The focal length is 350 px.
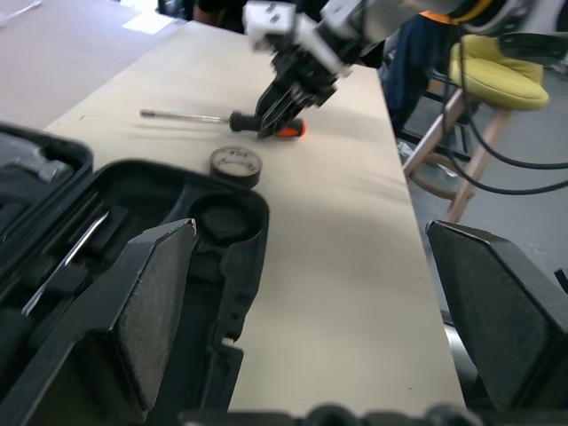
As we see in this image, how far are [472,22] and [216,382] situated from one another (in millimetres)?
340

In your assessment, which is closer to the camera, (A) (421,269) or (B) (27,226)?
(B) (27,226)

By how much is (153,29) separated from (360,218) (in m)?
0.447

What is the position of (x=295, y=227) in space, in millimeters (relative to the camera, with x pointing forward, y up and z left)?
(292, -11, -10)

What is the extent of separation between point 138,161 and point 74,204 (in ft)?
0.203

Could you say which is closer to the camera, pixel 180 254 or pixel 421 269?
pixel 180 254

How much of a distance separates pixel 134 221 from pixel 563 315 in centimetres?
25.5

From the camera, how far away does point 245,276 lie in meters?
0.227

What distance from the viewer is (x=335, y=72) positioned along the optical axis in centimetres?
32.9

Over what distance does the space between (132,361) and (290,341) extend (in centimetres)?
16.6

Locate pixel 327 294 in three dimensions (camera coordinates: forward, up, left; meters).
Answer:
(0.250, -0.057, -0.031)

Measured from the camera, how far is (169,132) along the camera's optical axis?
33.8 cm

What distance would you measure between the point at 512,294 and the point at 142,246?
76 millimetres

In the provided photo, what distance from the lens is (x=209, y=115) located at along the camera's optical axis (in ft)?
1.221

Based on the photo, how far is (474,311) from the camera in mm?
79

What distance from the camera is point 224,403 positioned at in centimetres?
16.8

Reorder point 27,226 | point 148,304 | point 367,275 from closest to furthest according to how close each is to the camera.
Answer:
point 148,304 < point 27,226 < point 367,275

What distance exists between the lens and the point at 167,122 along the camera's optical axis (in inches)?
13.75

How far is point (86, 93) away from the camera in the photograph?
360mm

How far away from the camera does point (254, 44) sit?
31.3 centimetres

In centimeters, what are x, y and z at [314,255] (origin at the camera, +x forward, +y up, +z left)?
(27.5, -3.2, -2.4)

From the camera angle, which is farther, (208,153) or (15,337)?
(208,153)

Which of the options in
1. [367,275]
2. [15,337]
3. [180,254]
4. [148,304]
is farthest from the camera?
[367,275]
